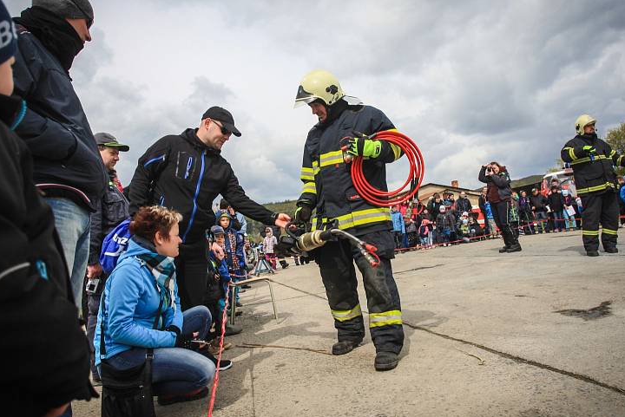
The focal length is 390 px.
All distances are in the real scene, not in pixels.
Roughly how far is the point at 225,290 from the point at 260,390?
9.16ft

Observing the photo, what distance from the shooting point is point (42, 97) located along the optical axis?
180 centimetres

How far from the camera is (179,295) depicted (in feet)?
11.2

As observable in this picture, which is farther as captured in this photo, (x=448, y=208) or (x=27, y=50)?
(x=448, y=208)

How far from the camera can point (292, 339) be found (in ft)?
12.4

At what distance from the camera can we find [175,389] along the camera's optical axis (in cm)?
244

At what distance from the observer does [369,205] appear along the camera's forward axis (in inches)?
121

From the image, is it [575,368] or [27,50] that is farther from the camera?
[575,368]

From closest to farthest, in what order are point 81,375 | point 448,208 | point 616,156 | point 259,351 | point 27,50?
point 81,375 < point 27,50 < point 259,351 < point 616,156 < point 448,208

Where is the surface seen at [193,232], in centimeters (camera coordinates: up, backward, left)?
(-21, -339, 103)

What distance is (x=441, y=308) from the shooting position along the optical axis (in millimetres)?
4039

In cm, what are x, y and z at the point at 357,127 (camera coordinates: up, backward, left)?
(67, -322, -37)

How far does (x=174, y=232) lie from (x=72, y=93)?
1047 mm

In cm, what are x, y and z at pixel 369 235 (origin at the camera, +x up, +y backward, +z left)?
(-20, -301, -43)

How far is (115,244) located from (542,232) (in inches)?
601

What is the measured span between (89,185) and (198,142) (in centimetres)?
167

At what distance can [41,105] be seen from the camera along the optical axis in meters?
1.81

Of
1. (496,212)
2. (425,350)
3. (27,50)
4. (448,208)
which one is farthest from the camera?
(448,208)

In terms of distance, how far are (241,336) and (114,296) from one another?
2.24 meters

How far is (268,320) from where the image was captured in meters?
4.99

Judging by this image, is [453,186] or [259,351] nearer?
[259,351]

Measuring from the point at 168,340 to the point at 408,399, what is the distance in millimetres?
1437

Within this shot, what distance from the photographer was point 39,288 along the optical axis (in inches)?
31.8
